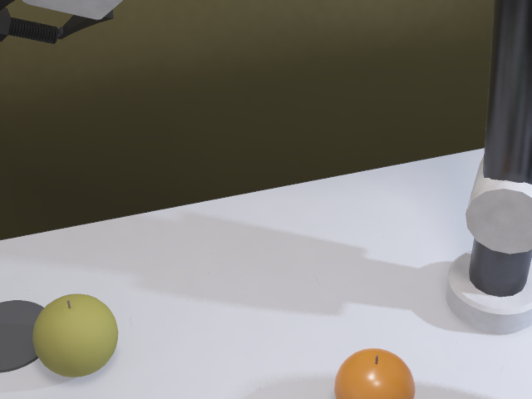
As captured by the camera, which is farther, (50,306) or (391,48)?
(391,48)

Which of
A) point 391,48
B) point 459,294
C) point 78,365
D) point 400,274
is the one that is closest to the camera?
point 78,365

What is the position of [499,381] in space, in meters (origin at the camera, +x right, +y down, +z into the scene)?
(0.229, 0.178, 0.884)

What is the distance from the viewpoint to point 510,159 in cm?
82.4

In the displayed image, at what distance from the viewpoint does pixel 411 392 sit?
2.673ft

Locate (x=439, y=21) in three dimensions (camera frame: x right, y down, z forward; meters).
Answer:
(0.254, -0.261, 1.324)

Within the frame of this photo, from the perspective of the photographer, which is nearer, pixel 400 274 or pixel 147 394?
pixel 147 394

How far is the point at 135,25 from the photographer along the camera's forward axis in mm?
1194

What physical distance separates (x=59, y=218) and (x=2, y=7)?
49.7 cm

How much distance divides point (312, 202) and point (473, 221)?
285mm

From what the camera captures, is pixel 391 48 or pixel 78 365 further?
pixel 391 48

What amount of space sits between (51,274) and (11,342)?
0.108 m

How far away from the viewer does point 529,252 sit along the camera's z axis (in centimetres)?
89.9

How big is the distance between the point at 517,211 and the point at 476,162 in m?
0.336

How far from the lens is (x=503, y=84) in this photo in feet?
2.577

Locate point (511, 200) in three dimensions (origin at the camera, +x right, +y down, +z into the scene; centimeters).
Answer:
(22.7, 0.1, 83.5)

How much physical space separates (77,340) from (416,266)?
38.8 cm

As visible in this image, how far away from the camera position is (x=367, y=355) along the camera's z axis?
2.707 feet

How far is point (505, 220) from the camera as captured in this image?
0.851 m

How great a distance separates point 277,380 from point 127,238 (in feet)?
0.913

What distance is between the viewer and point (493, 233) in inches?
34.04

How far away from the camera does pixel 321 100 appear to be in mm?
1350

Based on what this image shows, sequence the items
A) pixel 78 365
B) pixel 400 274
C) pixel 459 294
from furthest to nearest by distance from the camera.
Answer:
pixel 400 274 → pixel 459 294 → pixel 78 365
